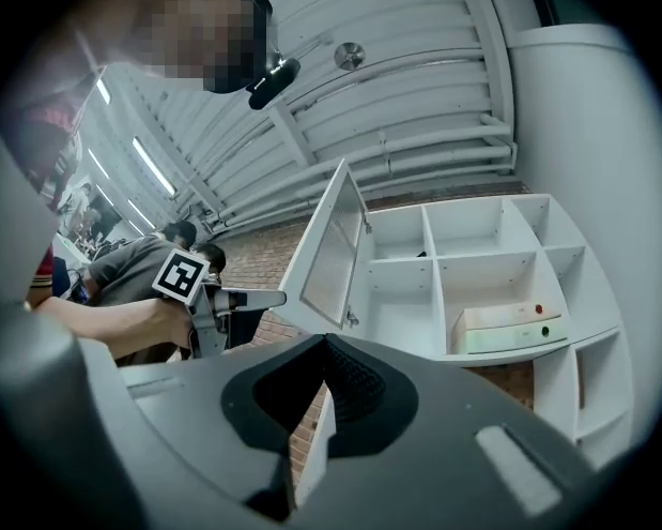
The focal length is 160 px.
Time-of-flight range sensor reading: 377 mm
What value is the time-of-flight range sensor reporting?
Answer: The time-of-flight range sensor is reporting 377 mm.
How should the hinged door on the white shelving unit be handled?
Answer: Swing it gently along its hinges, without forcing it or knocking its panel.
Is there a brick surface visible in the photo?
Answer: Yes, there is brick visible around the white shelving unit.
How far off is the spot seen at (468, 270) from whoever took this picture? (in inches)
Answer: About 19.2 in.
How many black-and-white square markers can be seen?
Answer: Just one.
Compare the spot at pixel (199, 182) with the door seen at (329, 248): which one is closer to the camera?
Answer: The door seen at (329, 248) is nearer.
